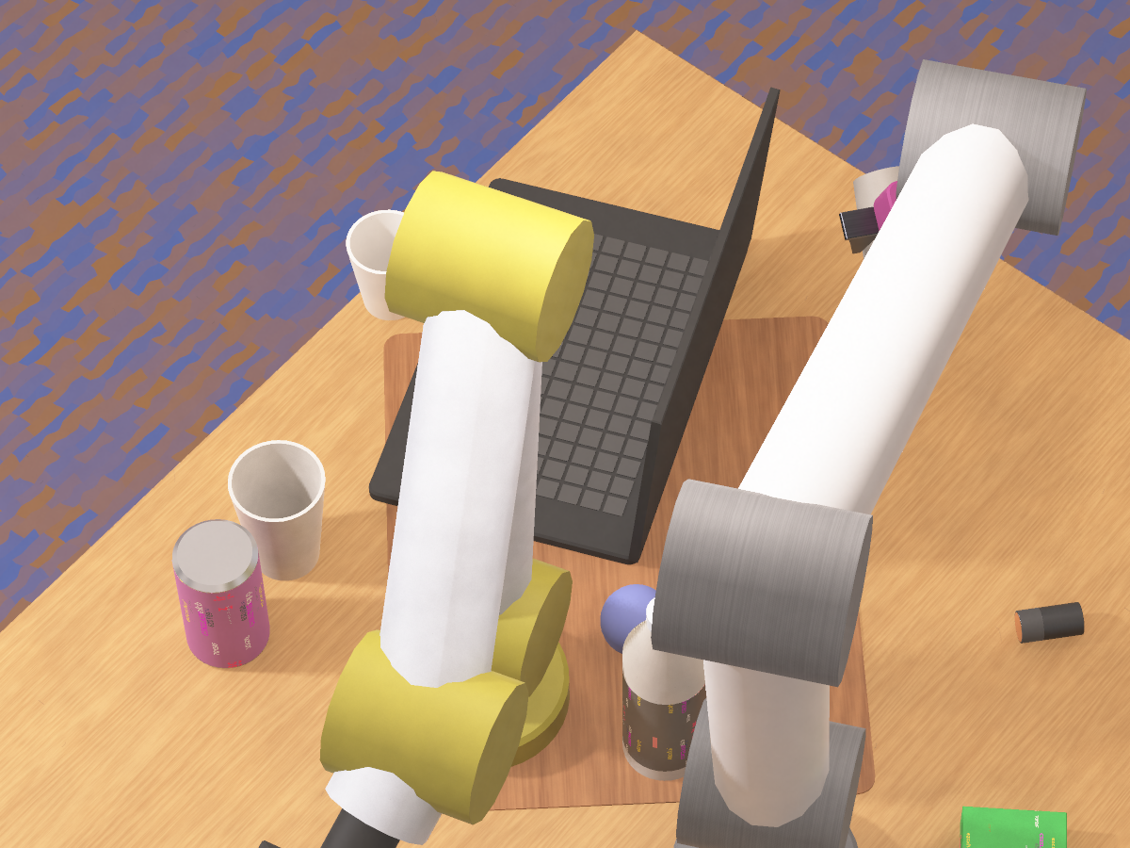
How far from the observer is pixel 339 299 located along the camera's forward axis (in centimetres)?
411.8

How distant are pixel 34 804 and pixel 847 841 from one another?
2.044 ft

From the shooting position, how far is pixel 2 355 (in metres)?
4.08

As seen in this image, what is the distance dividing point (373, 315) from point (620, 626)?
39.2 cm

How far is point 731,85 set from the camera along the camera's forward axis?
168.29 inches

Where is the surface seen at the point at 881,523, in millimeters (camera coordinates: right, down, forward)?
(254, 80, 3070)

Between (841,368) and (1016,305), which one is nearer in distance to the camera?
(841,368)

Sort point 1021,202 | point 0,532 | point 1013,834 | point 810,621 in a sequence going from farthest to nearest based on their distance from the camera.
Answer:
1. point 0,532
2. point 1013,834
3. point 1021,202
4. point 810,621

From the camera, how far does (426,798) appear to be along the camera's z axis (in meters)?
2.57

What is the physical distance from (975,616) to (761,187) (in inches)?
15.98

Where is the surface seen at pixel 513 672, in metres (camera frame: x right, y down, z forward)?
(-0.038, 0.183, 2.825)

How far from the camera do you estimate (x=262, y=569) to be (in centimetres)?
304.4

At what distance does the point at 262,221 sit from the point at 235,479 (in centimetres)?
122.0

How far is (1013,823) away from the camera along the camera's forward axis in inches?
113.64

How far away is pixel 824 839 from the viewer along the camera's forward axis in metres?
2.71

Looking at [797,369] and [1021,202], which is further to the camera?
[797,369]

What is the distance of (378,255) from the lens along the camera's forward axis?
10.458 ft

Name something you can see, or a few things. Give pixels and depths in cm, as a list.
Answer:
- bottle (658, 705): 284.4 cm
- can (221, 593): 290.6 cm
